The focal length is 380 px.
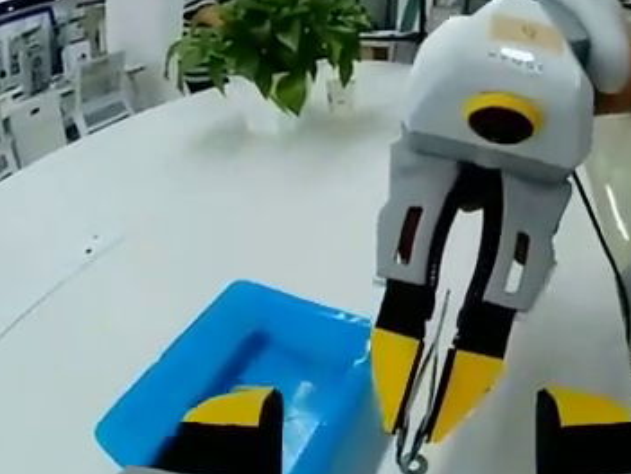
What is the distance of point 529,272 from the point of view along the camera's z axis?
0.141 m

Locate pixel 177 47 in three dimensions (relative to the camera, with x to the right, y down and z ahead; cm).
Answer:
(-28.6, -35.1, 63.7)

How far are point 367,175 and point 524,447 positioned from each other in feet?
1.457

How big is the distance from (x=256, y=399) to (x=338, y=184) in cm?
46.0

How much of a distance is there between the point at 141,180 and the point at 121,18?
9.911 ft

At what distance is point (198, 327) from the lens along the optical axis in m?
0.254

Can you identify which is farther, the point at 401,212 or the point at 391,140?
the point at 391,140

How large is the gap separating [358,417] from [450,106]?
20.9 centimetres

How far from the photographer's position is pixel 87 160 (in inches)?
28.70

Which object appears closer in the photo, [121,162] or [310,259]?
[310,259]

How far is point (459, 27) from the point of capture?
4.11 inches

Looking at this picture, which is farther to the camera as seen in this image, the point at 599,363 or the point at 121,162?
the point at 121,162

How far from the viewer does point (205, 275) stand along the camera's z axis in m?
0.384

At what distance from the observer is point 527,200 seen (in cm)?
14.5

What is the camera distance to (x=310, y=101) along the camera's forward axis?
3.289 ft

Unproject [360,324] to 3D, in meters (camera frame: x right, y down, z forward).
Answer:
(0.028, 0.057, 0.244)

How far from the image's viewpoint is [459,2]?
205.06 inches

